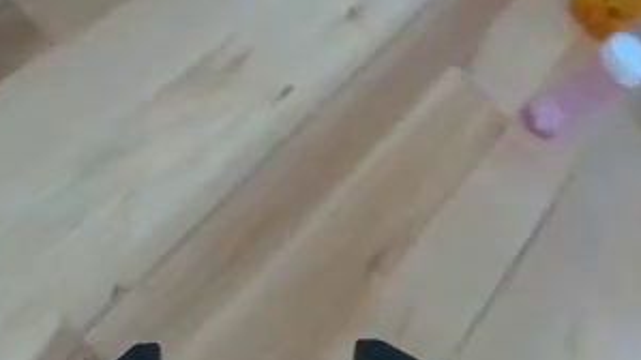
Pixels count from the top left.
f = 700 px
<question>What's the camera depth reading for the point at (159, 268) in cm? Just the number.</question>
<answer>26.7</answer>
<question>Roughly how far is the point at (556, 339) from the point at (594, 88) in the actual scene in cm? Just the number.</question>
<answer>12.9</answer>
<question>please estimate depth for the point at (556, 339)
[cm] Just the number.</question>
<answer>35.5</answer>
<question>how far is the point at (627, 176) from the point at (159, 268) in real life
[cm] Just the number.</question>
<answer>29.5</answer>
